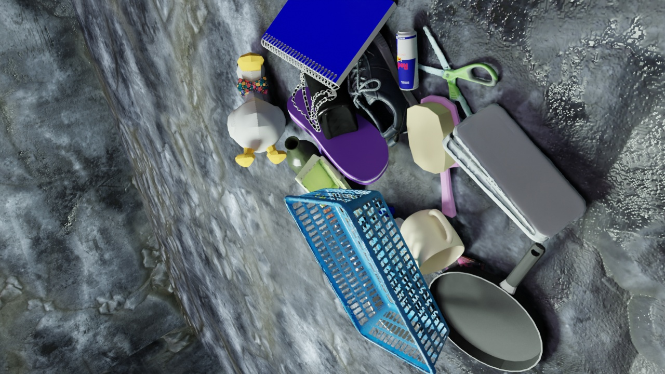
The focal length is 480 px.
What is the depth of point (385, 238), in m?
0.944
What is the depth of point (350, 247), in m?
1.079
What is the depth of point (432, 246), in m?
0.826
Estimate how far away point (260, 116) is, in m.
1.099
